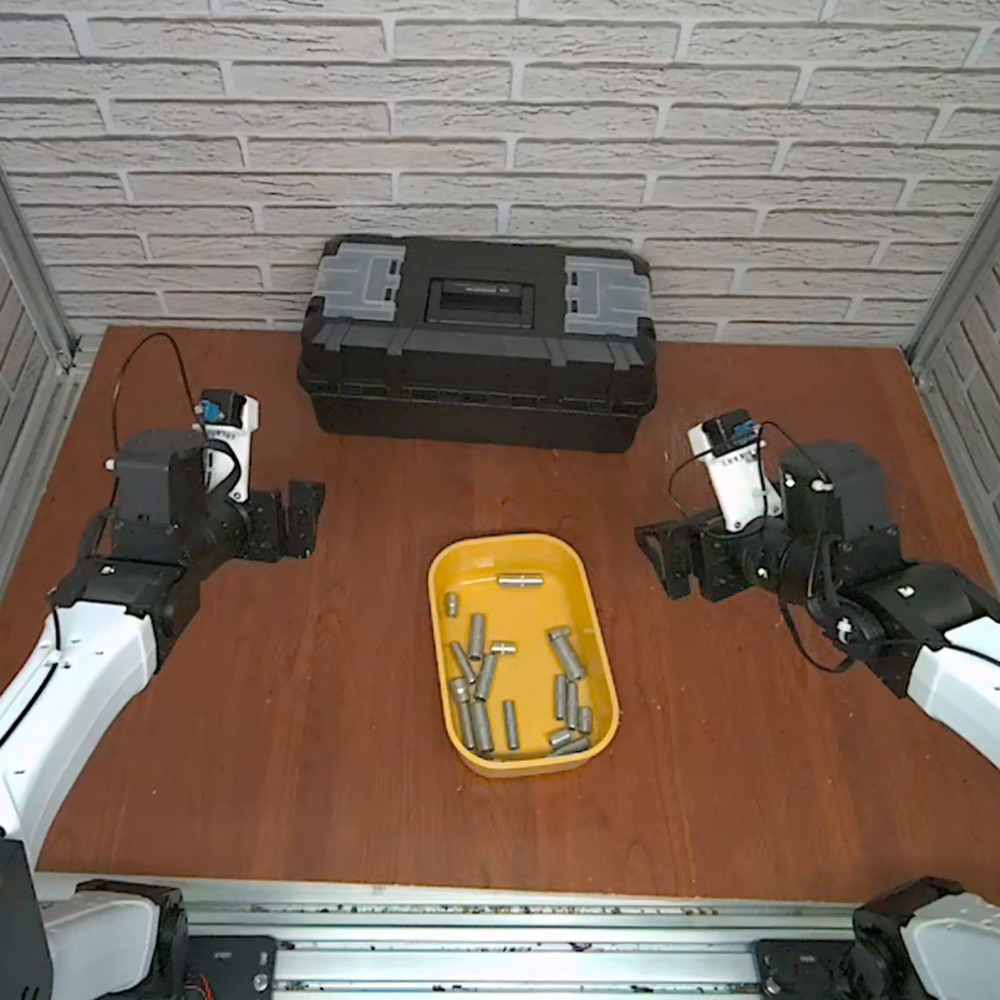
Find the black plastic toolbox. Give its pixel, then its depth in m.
(421, 340), 1.006 m
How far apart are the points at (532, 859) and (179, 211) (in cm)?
83.2
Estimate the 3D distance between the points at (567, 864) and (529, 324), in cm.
54.9
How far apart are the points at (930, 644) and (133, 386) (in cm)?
97.8
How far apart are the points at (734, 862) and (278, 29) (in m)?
0.930
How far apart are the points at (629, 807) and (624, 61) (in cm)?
76.1
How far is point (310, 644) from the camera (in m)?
0.966
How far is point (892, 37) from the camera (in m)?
0.938
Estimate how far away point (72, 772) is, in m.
0.509
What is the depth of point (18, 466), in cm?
115.7
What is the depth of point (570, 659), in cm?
93.4
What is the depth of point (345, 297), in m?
1.034
